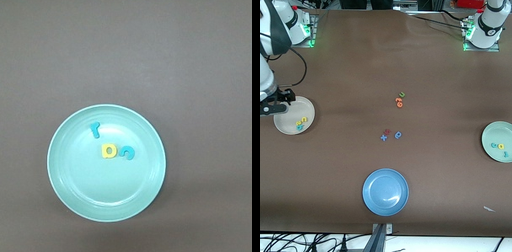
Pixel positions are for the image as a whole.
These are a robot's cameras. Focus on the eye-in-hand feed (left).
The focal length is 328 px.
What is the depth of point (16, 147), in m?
0.571
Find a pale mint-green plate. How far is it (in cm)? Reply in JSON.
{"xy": [79, 194], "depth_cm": 56.9}
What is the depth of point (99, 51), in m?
0.548
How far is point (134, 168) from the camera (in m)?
0.562
